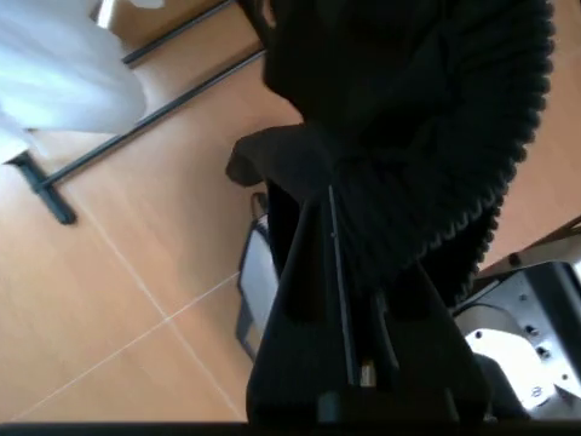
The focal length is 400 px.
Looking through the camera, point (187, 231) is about 119 centimetres away.
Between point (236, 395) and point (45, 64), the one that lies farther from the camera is point (236, 395).
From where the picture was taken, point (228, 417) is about 126 centimetres away.
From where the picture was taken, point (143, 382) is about 123 centimetres away.
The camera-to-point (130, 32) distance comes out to 112 centimetres.
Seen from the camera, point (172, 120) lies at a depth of 115 centimetres.
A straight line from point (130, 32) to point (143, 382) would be 102 centimetres long.
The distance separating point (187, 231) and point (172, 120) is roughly 33 centimetres.
